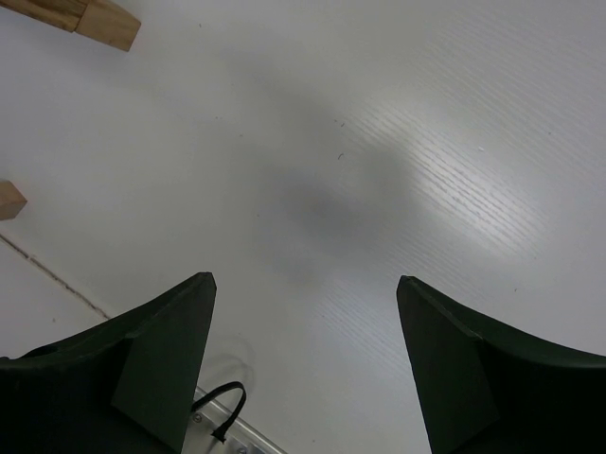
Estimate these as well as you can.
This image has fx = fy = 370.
- side-to-side offset of the wood block at 13,200 from fingertips
I need it in millimeters. Reply in plain English.
- Seen from the wrist camera, the wood block at 13,200 is offset from the fingertips by 303 mm left.
- How far does the hand have to reach forward to get level with the wood block at 13,200 (millimeters)? Reply in plain English.
- The approach depth from the fingertips to the wood block at 13,200 is about 196 mm.
